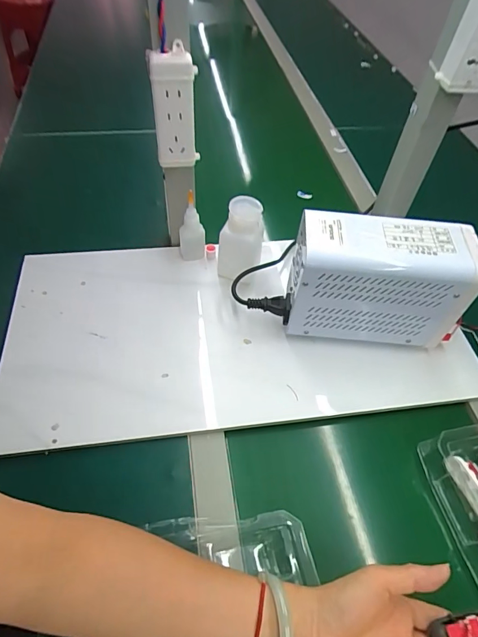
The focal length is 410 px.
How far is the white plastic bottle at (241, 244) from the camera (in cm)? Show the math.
Endpoints: (241, 196), (232, 281)
True span ≈ 11.8 cm
Apparent span = sqrt((241 - 232)^2 + (281 - 196)^2) = 85 px
Depth = focal length * true span / apparent span = 410 * 11.8 / 85 = 56.9 cm
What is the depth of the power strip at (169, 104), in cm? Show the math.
Endpoints: (175, 40), (189, 166)
True span ≈ 14.1 cm
Apparent span = sqrt((189 - 175)^2 + (166 - 40)^2) = 127 px
Depth = focal length * true span / apparent span = 410 * 14.1 / 127 = 45.5 cm
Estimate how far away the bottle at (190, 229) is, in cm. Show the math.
Endpoints: (191, 190), (191, 260)
True span ≈ 10.0 cm
Apparent span = 260 - 190 = 70 px
Depth = focal length * true span / apparent span = 410 * 10.0 / 70 = 58.6 cm
